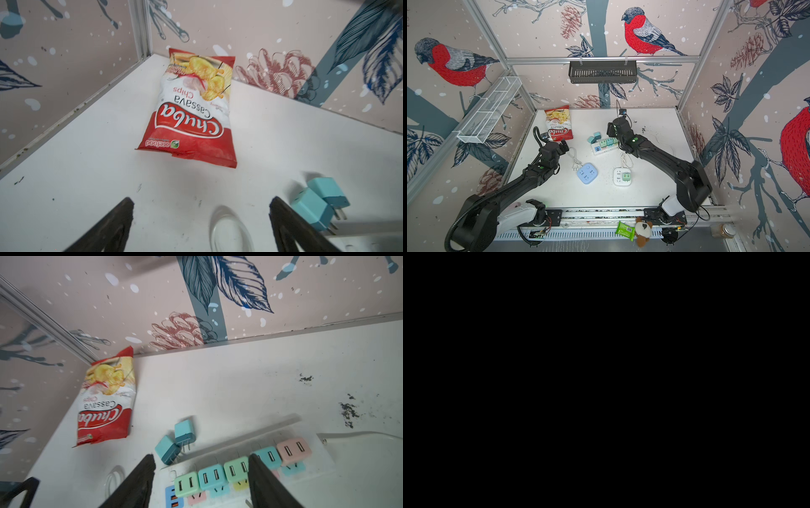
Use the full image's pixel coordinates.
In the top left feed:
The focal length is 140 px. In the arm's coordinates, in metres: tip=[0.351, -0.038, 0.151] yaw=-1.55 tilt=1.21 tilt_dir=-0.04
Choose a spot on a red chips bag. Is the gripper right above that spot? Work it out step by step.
Red chips bag: at (192, 113)
Spot straight below the gripper: (182, 233)
Offset right in the picture ≈ 0.002 m
Offset up in the picture ≈ 0.178 m
Picture right, in the arm's axes = (cos(yaw), sin(yaw)) = (cos(-1.55), sin(-1.55)) = (0.021, -1.000)
Picture up, in the arm's axes = (-sin(yaw), cos(yaw)) = (1.000, 0.021)
Move = offset right × picture right + offset up × picture up = 0.002 × (0.021, -1.000) + 0.178 × (1.000, 0.021) = (0.178, 0.002) m
Target = tip + move = (0.351, -0.038) + (0.178, 0.002) = (0.529, -0.036) m
Distance to move = √(0.178² + 0.002²) = 0.178 m
Lined up (within 0.02 m)? 0.178 ≥ 0.02, so no
